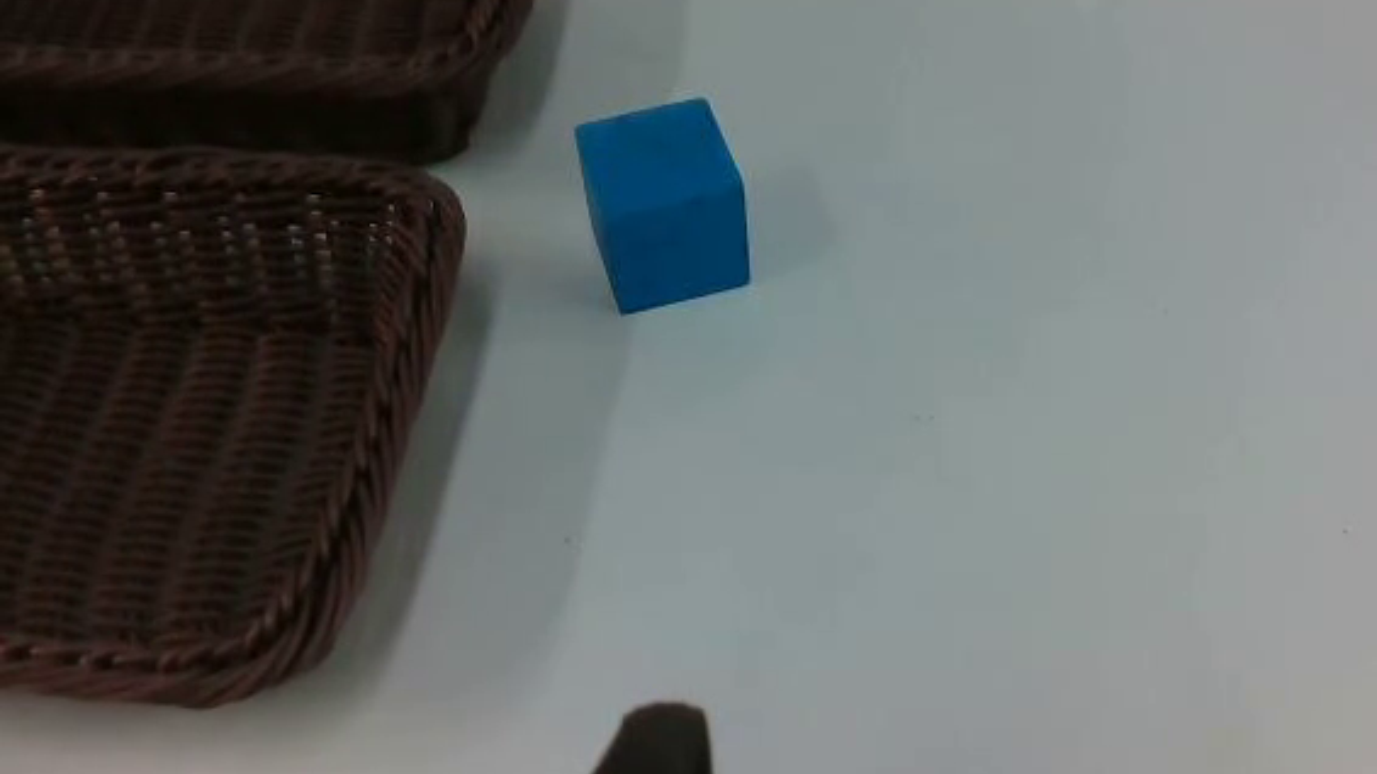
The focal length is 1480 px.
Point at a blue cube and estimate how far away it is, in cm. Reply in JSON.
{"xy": [660, 205], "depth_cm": 49.1}
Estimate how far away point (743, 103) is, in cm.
59.7
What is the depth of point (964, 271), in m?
0.533
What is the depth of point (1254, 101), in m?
0.586
